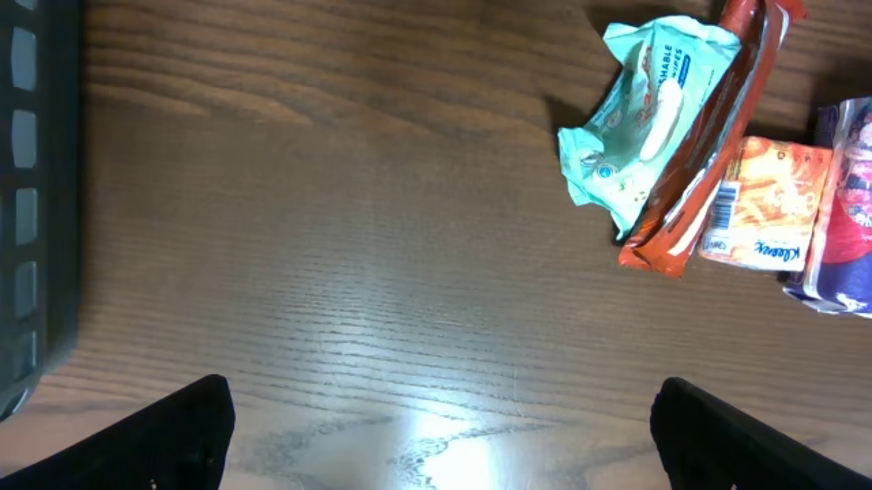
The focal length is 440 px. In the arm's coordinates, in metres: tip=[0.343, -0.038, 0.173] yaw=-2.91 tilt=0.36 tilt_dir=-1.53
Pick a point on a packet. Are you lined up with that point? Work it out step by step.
Packet: at (767, 198)
Where the gripper would land: (417, 269)
Offset right in the picture ≈ 0.199 m
Offset up in the picture ≈ 0.047 m
Picture right, in the arm's axes = (cos(yaw), sin(yaw)) = (cos(-2.91), sin(-2.91)) = (-0.973, -0.230)
Picture up, in the arm's axes = (-sin(yaw), cos(yaw)) = (0.230, -0.973)
Move = offset right · picture right + offset up · picture up = 0.199 · (-0.973, -0.230) + 0.047 · (0.230, -0.973) = (-0.183, -0.092) m
Goal = tip + move = (0.343, -0.038) + (-0.183, -0.092) = (0.160, -0.130) m
Length of the move = √((-0.183)² + (-0.092)²) = 0.205 m
Lined up (within 0.02 m)? 0.205 ≥ 0.02, so no
